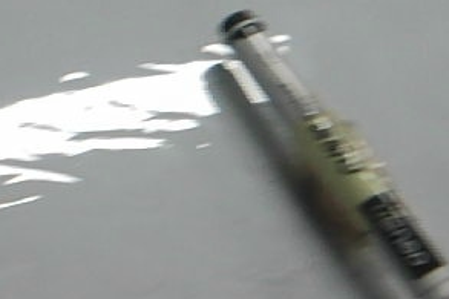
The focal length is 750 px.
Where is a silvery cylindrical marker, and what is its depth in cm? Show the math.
Position in the image: (337, 157)
Endpoints: (341, 204), (385, 171)
Span in pixels = sqrt((385 - 341)^2 + (204 - 171)^2) = 55 px
Physical span: about 1.7 cm
Distance = focal length * physical span / span in pixels = 750 * 1.7 / 55 = 23.2 cm
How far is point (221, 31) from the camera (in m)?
0.265
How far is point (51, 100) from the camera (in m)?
0.245
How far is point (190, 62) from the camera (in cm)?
26.2
